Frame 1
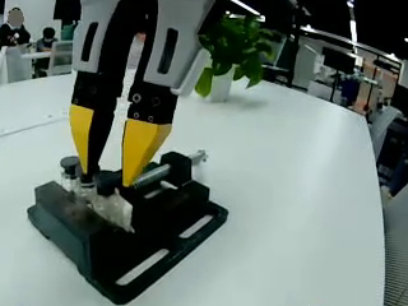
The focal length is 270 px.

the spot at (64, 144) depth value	15in
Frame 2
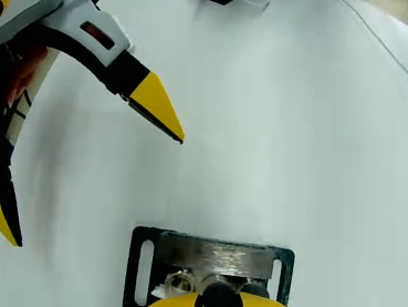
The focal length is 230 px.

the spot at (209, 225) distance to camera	7in
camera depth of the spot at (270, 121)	9in
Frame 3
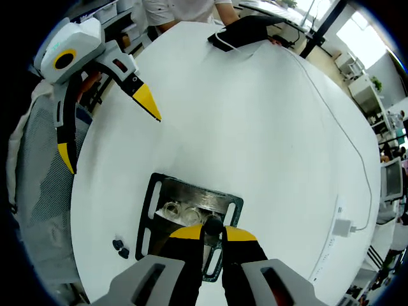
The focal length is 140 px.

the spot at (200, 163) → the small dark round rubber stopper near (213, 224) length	4in
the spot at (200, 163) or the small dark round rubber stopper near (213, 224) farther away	the spot at (200, 163)
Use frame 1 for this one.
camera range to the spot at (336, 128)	35in
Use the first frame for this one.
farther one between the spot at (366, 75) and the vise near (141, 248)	the spot at (366, 75)
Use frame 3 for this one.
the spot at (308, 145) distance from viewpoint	9in
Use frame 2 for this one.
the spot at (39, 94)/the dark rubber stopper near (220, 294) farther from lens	the spot at (39, 94)
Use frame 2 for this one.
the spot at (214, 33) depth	11in
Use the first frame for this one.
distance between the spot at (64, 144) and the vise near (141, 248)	10in
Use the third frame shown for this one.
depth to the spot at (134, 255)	6in
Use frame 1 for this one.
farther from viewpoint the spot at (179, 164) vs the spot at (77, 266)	the spot at (179, 164)
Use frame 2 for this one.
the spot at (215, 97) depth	9in
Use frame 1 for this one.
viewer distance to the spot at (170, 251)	8in
